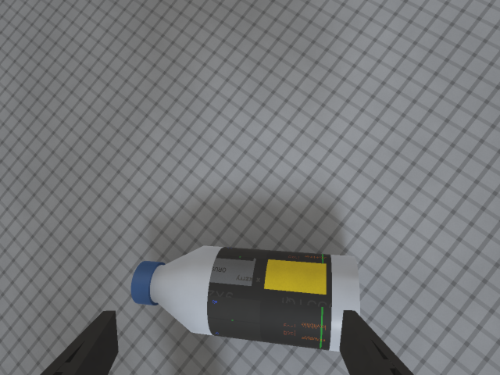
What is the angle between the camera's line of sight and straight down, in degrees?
15

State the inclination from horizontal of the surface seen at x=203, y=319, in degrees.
32

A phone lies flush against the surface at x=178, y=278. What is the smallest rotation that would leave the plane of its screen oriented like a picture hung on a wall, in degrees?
56

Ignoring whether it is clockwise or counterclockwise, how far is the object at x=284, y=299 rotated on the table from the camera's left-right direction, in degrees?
4

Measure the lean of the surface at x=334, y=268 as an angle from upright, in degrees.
41

